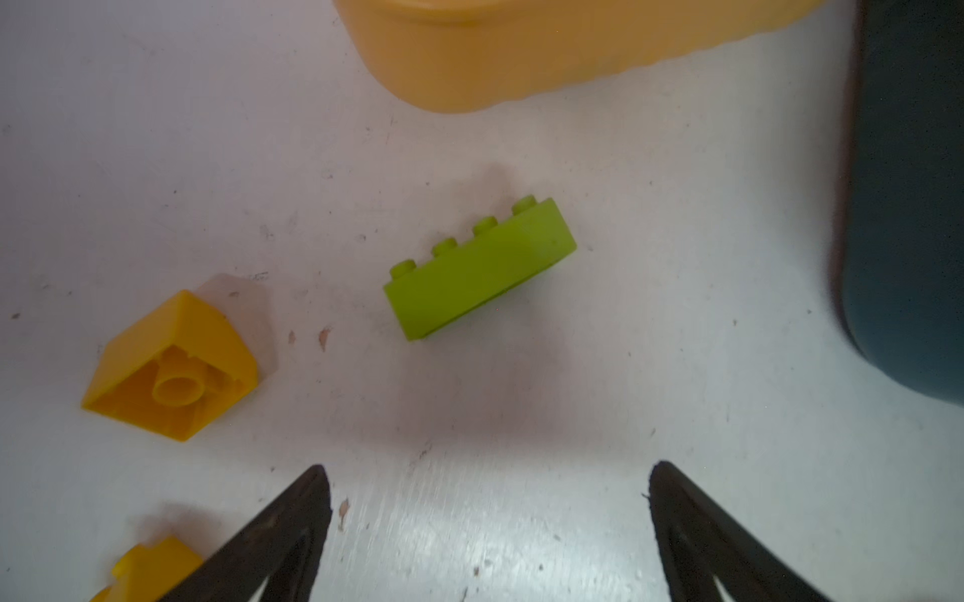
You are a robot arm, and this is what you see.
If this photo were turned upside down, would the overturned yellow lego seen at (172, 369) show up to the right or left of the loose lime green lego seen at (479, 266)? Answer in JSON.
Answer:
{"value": "right"}
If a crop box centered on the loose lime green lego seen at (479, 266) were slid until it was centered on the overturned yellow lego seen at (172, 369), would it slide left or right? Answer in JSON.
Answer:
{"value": "left"}
